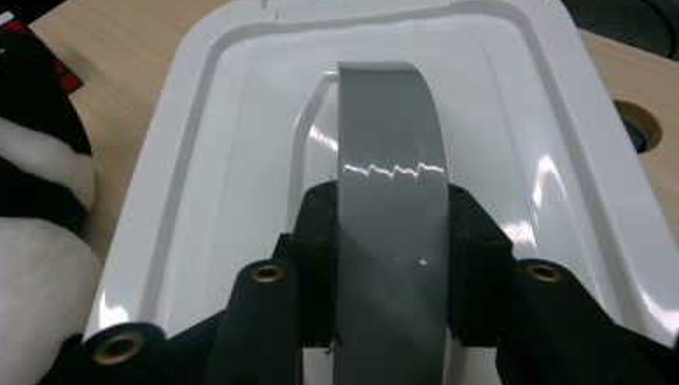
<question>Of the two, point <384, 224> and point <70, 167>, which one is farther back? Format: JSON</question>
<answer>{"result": "point <70, 167>"}</answer>
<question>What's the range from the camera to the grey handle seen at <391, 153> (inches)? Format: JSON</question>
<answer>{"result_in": 3.7}</answer>
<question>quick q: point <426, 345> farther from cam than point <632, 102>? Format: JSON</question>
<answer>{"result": false}</answer>
